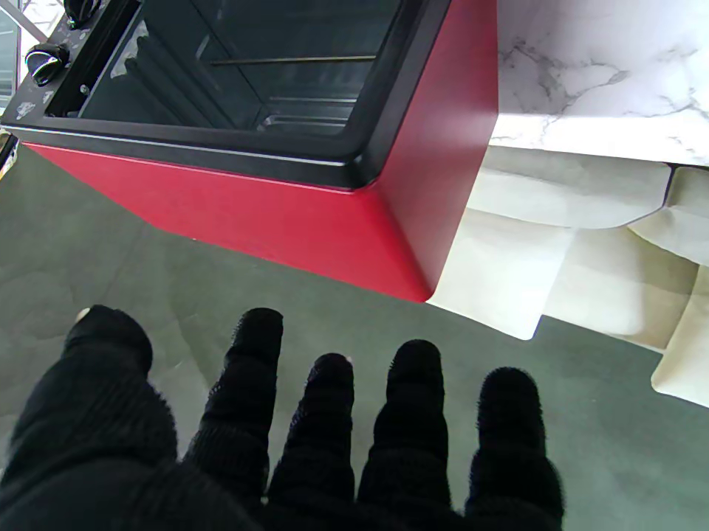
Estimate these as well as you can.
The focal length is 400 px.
[request] Relative to the camera, is the spot at [545, 66] farther off than the spot at [320, 313]? (yes/no)
[reply] No.
[request] Of the spot at [80, 248] and the spot at [382, 304], which lies nearer to the camera?
[reply] spot at [382, 304]
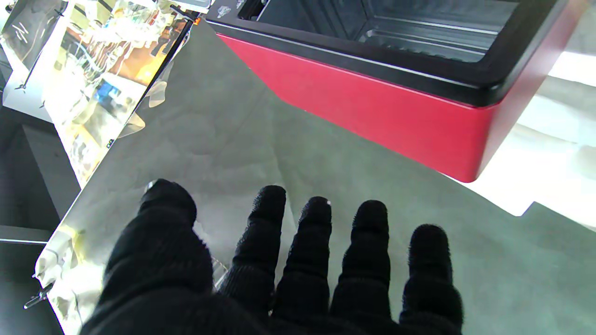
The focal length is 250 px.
[request] Relative to the camera, is the spot at [583, 301] farther off than the spot at [44, 245]? (yes/no)
[reply] No.
[request] Of the spot at [524, 300] and the spot at [50, 191], which lies nearer to the camera?
[reply] spot at [524, 300]
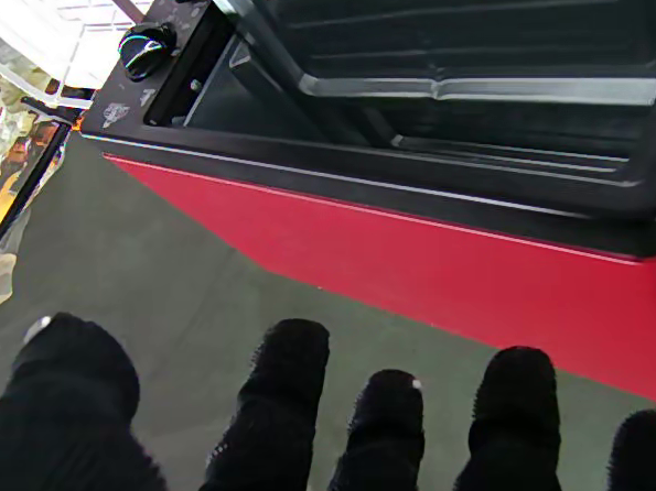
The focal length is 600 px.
[request] Relative to the camera, is the spot at [147, 210] farther off than the spot at [432, 171]? (yes/no)
[reply] Yes.
[request] Of the spot at [567, 282] and the spot at [574, 214], which lies nearer to the camera?
[reply] spot at [574, 214]
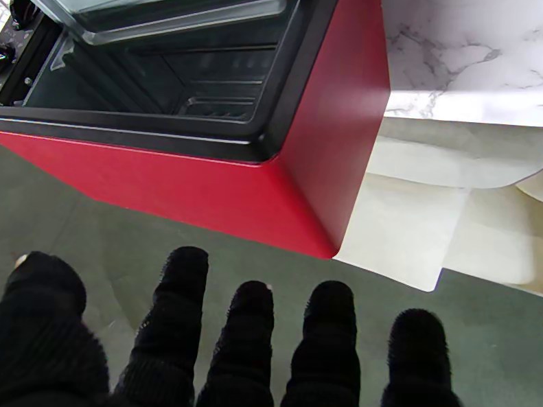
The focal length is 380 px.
[request] Relative to the camera, is the spot at [425, 43] farther off than the spot at [388, 304]? (yes/no)
[reply] No.
